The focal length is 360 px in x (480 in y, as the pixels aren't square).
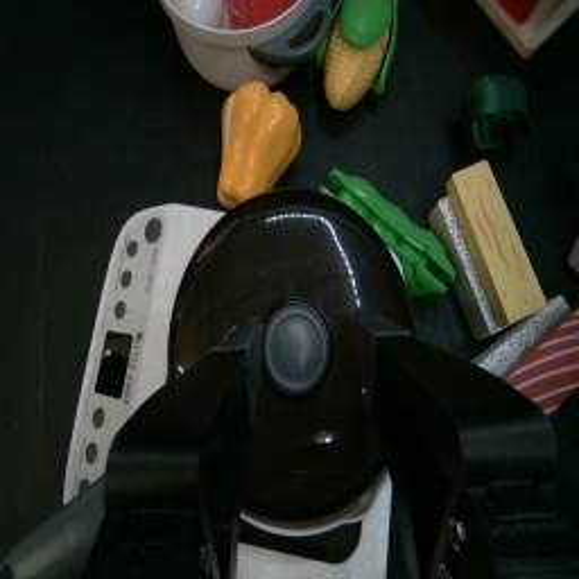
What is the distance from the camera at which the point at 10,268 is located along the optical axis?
24.1cm

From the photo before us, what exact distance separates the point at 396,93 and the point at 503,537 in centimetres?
26.0

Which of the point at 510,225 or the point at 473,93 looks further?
the point at 473,93

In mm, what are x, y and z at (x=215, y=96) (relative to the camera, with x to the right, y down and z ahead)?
(-58, -111, 273)

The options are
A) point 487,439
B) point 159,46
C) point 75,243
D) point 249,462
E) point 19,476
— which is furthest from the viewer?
point 159,46

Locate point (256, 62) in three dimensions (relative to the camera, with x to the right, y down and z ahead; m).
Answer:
(-0.024, -0.117, 0.244)

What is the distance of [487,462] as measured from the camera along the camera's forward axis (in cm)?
7.1

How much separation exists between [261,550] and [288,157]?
179 mm

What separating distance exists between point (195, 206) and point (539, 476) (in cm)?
22.7

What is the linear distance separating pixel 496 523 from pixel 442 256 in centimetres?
17.5

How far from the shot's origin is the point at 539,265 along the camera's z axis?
0.800 feet

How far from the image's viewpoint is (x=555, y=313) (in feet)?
0.72

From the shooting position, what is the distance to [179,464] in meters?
0.07

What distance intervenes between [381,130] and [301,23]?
8.1 cm

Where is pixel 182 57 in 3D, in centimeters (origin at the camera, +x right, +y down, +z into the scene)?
(-8.7, -13.8, 28.1)

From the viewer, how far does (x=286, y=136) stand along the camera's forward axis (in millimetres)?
232

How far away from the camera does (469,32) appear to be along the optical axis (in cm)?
28.8

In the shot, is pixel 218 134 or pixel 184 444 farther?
pixel 218 134

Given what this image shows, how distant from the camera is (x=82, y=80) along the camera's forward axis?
27.6 centimetres

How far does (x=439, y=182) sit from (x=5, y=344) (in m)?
0.31

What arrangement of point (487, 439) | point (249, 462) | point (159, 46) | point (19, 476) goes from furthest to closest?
point (159, 46) → point (19, 476) → point (249, 462) → point (487, 439)

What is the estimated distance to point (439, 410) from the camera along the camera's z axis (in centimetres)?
7.9
